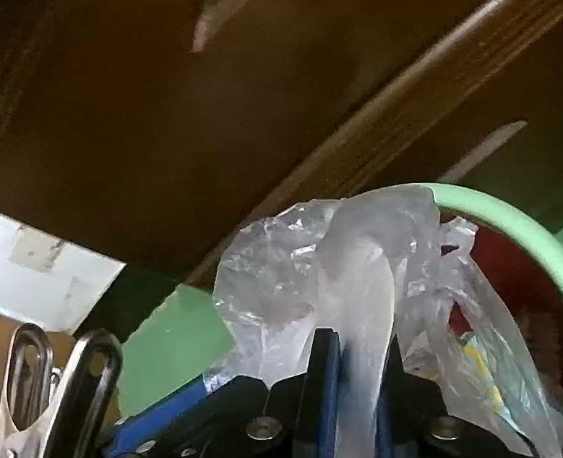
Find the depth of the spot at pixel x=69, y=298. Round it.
0.91 m.
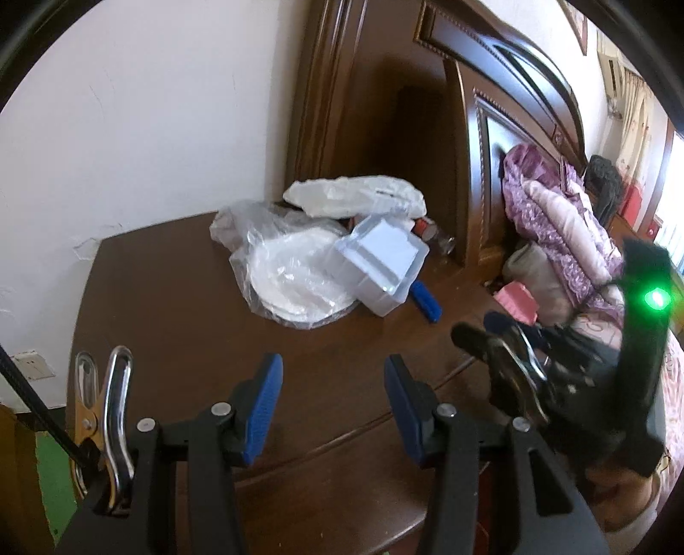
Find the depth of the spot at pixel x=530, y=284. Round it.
0.35 m.
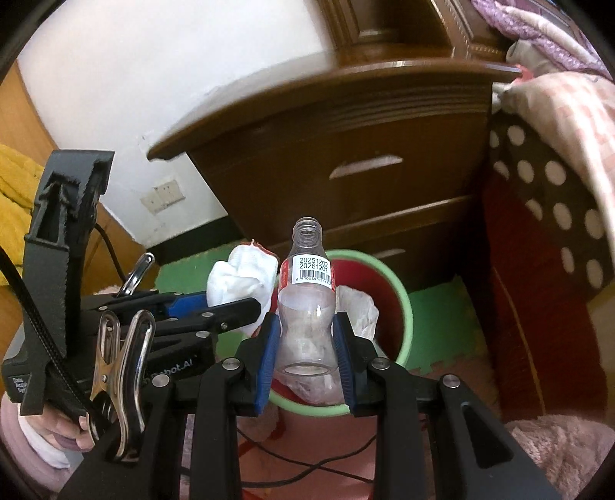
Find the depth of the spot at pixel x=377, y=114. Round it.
0.19 m.
